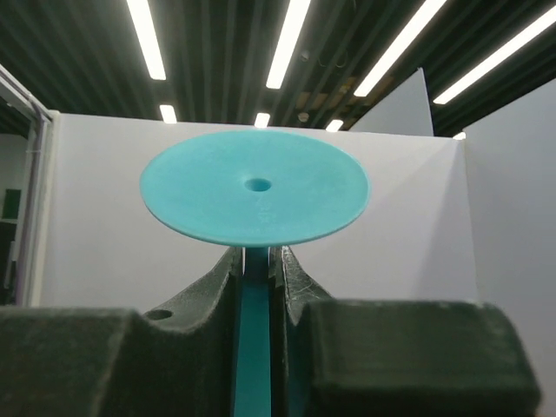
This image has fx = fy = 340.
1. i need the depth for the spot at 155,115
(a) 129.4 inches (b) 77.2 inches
(a) 129.4 inches
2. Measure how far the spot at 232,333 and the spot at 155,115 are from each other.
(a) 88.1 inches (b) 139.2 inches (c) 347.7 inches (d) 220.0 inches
(b) 139.2 inches
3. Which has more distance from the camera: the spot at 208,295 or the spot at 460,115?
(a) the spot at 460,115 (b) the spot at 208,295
(a) the spot at 460,115
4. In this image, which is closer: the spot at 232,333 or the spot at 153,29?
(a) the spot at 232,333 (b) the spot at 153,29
(a) the spot at 232,333
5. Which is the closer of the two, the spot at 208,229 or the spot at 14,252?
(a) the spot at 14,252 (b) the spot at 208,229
(b) the spot at 208,229
